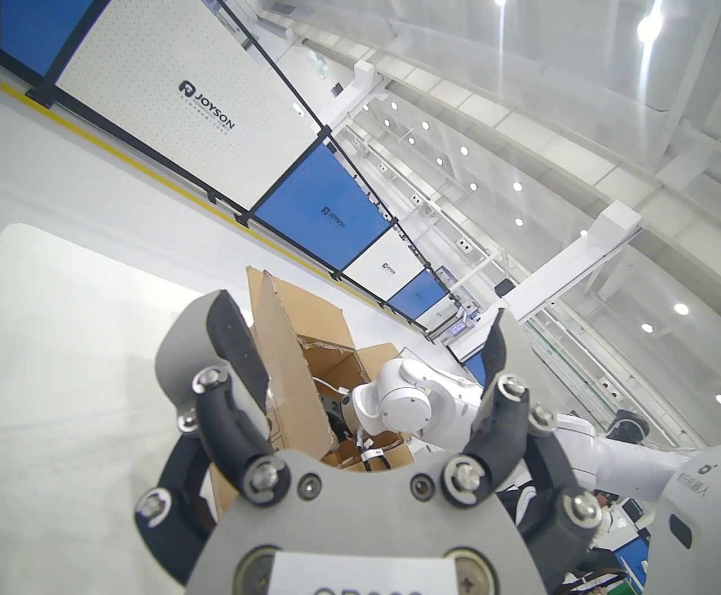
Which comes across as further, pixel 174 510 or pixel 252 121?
pixel 252 121

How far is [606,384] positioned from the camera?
18.431ft

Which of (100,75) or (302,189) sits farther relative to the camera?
(302,189)

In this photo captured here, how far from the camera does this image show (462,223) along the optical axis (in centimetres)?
668.6

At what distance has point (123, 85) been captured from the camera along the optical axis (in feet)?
4.908

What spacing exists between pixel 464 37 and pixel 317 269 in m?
4.638

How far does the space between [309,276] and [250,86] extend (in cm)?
172.5

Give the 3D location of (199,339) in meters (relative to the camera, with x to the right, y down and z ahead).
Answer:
(-0.054, 0.013, 0.085)

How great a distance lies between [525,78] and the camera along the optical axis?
3.934 m

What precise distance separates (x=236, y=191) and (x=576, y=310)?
714.2 centimetres

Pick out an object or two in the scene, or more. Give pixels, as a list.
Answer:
- box (281, 361)

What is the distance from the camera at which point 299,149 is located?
2286 millimetres

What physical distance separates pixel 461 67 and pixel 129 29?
5.192 meters

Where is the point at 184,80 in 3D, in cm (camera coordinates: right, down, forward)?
(-117.4, -140.2, 162.2)

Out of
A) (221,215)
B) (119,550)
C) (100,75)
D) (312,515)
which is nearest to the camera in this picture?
(312,515)

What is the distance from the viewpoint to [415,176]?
676.4 cm

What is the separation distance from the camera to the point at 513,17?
342.3 centimetres

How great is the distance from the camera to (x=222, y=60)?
1644 millimetres
